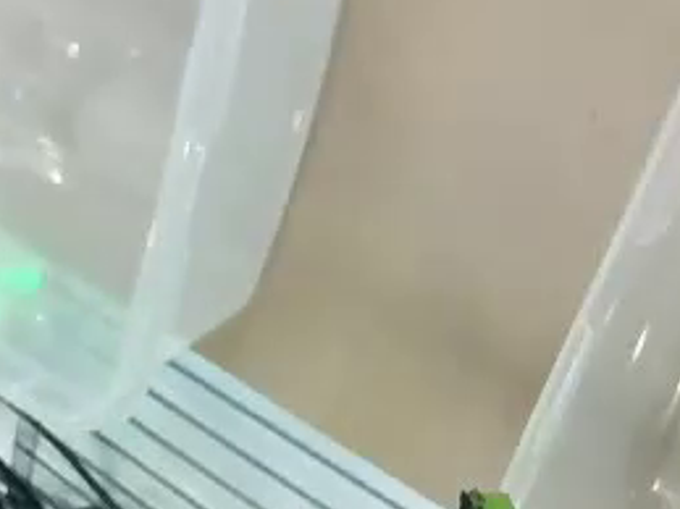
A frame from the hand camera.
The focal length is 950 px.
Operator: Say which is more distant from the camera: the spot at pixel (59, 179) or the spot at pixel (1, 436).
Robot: the spot at pixel (1, 436)
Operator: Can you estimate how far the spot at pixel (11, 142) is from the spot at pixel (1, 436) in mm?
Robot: 325 mm
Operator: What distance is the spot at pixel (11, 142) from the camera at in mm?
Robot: 432 mm
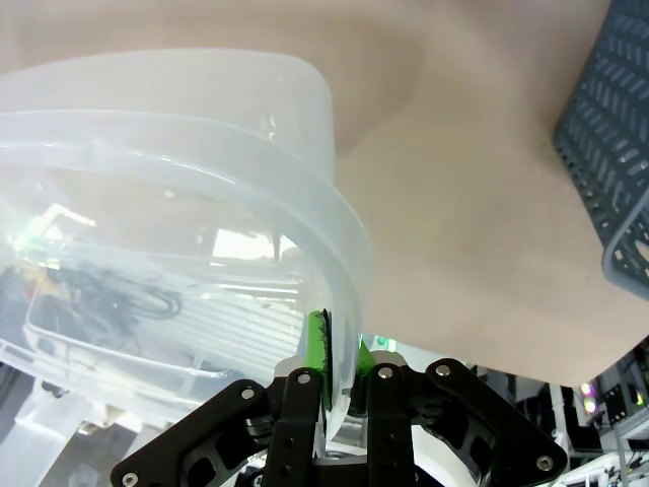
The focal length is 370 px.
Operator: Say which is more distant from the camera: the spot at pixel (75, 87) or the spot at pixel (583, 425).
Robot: the spot at pixel (583, 425)
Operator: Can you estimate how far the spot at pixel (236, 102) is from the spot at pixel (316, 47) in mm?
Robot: 68 mm
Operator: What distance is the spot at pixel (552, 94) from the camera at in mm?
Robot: 204 mm
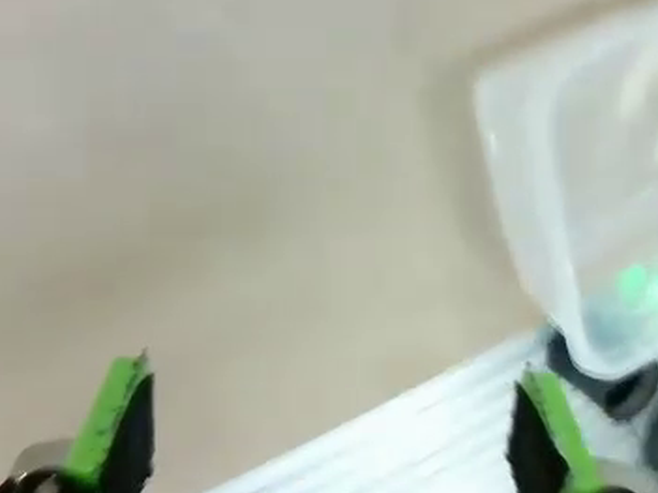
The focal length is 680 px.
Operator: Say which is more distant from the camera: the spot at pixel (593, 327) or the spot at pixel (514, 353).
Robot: the spot at pixel (514, 353)
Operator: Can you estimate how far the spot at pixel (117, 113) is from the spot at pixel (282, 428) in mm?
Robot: 232 mm
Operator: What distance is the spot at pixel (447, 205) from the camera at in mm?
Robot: 433 mm
